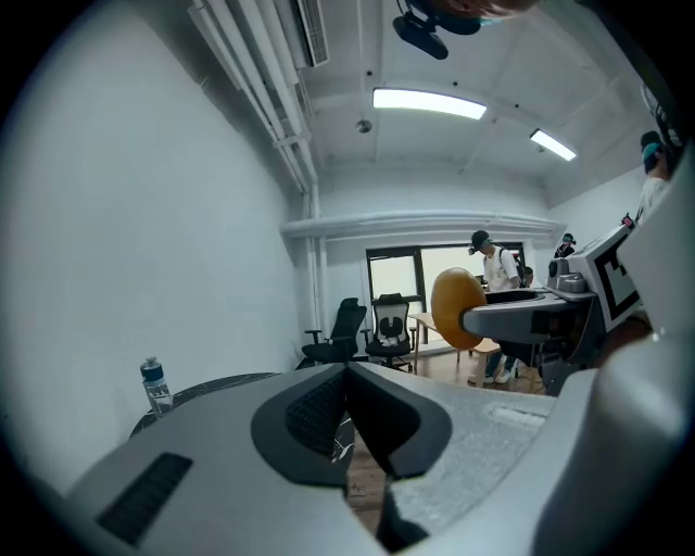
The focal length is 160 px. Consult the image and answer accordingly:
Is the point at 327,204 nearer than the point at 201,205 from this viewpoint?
No

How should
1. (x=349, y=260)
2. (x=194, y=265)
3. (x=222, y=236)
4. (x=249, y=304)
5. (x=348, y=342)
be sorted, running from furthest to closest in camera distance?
(x=349, y=260) > (x=348, y=342) > (x=249, y=304) > (x=222, y=236) > (x=194, y=265)

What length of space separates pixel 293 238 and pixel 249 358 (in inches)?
73.16

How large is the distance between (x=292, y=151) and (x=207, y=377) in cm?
231.7

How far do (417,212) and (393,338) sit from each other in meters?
1.708

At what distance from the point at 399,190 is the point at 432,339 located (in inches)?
101.67

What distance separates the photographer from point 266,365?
1435mm

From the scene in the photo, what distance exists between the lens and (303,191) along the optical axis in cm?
227.2

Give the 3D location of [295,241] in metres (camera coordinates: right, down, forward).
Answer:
(-0.802, -0.609, 2.520)

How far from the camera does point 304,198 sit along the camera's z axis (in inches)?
89.98

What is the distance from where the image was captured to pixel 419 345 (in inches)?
98.95

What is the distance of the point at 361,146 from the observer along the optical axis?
2.116m

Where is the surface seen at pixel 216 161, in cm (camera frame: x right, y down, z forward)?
(-98.2, -90.1, 88.7)

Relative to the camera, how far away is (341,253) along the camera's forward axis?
2.492m

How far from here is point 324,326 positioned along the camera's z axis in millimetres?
2230

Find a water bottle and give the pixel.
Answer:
(156, 383)

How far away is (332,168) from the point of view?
7.882ft

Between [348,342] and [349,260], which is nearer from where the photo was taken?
[348,342]
